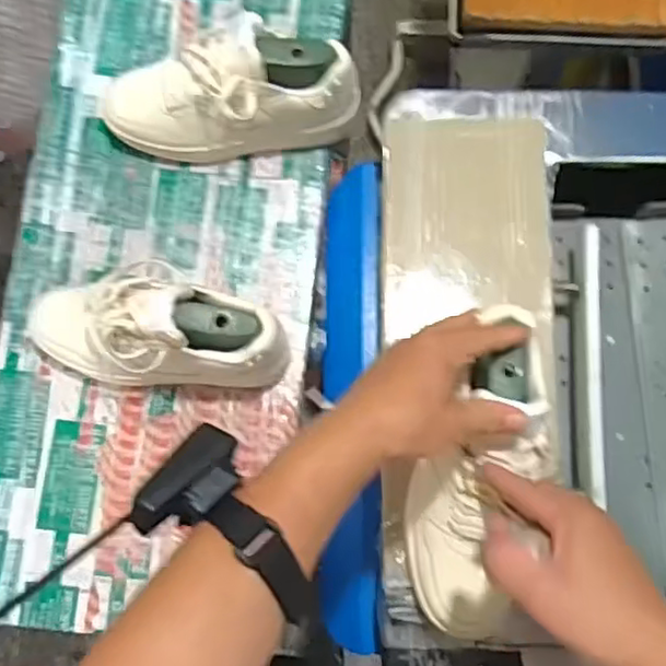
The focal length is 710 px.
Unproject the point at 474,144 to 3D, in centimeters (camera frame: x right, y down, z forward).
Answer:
(13.9, -18.5, 70.4)

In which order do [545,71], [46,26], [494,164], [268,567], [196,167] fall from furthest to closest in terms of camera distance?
[545,71]
[46,26]
[196,167]
[494,164]
[268,567]

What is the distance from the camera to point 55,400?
727 millimetres

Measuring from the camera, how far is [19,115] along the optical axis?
3.063 feet

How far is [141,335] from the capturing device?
631mm

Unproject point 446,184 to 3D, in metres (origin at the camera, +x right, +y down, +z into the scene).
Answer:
(0.111, -0.144, 0.695)

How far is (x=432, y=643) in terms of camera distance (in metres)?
0.60

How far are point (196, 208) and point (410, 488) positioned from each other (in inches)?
14.89

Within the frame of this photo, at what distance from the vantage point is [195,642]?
1.101 ft

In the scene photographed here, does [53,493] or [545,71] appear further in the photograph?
[545,71]

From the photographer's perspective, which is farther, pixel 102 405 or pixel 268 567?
pixel 102 405

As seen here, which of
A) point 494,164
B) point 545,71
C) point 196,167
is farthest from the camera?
point 545,71

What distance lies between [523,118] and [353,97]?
17.4cm

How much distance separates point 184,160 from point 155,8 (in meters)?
0.19

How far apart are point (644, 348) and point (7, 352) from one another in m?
0.65

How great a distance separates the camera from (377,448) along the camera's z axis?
0.43 meters

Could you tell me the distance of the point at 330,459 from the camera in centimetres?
41.2

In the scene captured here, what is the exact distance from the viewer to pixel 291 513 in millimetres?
389

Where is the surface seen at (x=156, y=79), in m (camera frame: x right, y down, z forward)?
(-0.174, -0.250, 0.718)

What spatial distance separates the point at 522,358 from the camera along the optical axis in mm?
550

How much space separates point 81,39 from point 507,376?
23.71 inches

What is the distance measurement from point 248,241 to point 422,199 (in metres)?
0.19

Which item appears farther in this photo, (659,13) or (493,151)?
(659,13)
